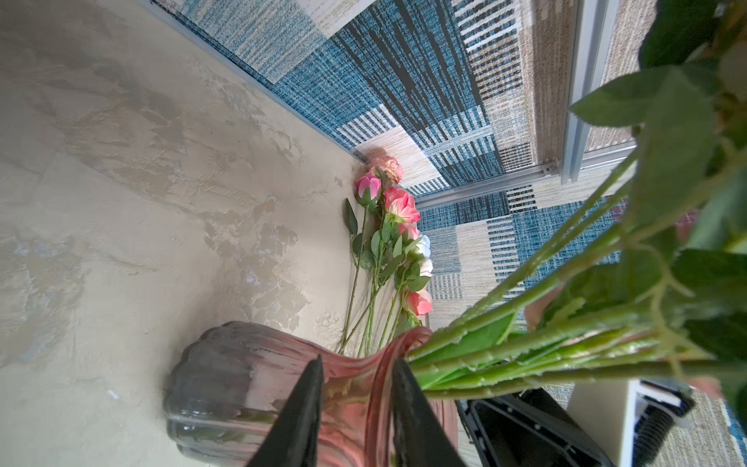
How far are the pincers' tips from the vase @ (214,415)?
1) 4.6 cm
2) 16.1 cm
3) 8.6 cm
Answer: 2
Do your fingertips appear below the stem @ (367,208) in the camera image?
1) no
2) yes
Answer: 2
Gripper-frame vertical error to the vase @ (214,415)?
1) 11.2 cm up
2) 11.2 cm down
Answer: 2
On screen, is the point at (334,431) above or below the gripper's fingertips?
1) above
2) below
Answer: 2
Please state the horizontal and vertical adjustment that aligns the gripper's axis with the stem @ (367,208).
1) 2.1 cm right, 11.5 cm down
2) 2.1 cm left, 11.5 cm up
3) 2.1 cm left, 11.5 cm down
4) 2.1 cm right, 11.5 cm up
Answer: 1
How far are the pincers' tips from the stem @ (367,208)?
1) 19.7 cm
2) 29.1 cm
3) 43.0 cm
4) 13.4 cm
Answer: 3
